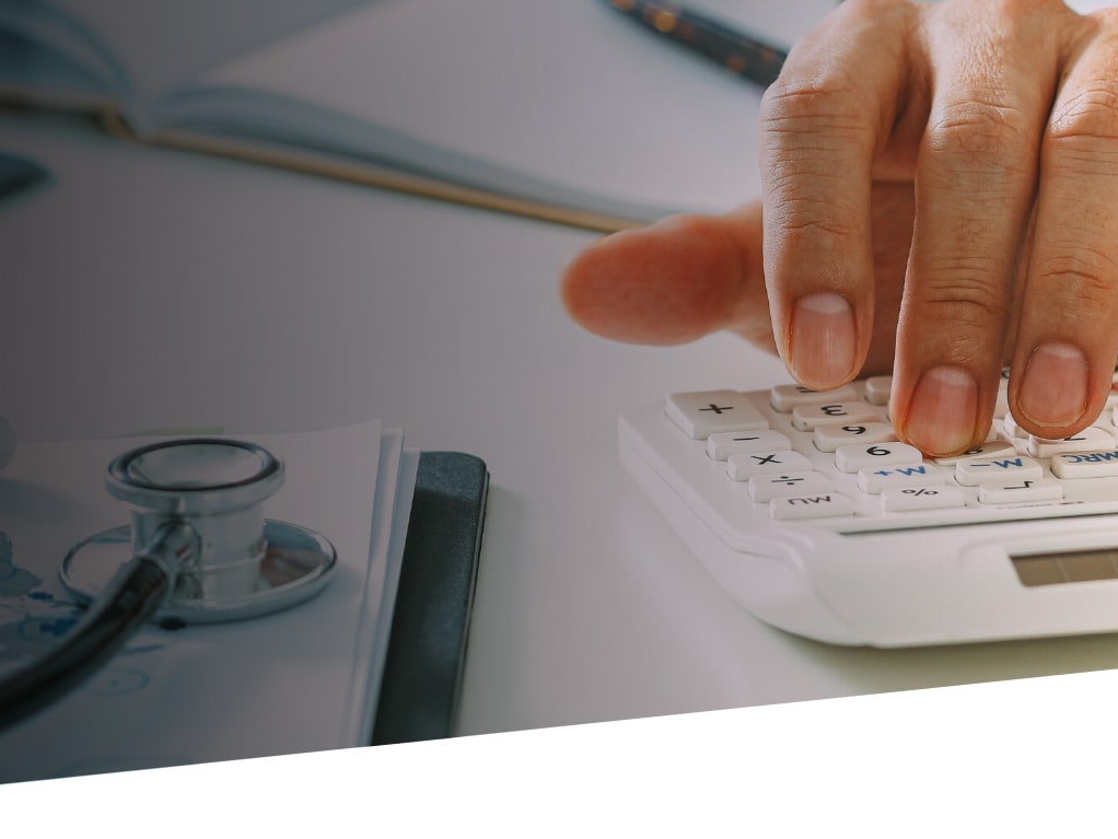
**The white calculator @ <1004, 515>: less than 59 cm from camera? Return a boolean.**
True

**From the camera, how far is the point at <174, 121>? Roughly is fine.**
41 cm.

**Depth of the point at <260, 253> from the viewer? Roughly is fine.**
39 cm.

**I'd like the distance from the camera to the stethoscope chest piece @ <205, 533>. Roughly is fine.**
27 cm.

